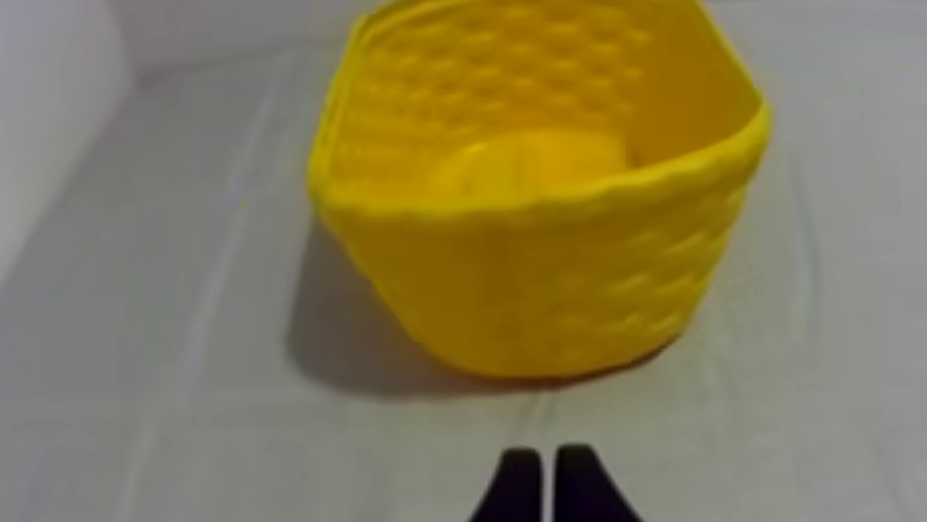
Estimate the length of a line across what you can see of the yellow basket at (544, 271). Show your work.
Actual size ≈ 18.0 cm
Edge pixels: (308, 174), (754, 174)
Size in pixels = 754 - 308 = 446 px
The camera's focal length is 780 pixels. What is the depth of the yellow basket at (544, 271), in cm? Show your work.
Depth = focal length * actual size / size in pixels = 780 * 18.0 / 446 = 31.5 cm
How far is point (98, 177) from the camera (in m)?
0.594
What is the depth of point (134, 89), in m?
0.703
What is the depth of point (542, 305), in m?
0.313
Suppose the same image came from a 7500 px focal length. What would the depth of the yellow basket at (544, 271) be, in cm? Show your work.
Depth = focal length * actual size / size in pixels = 7500 * 18.0 / 446 = 302.7 cm
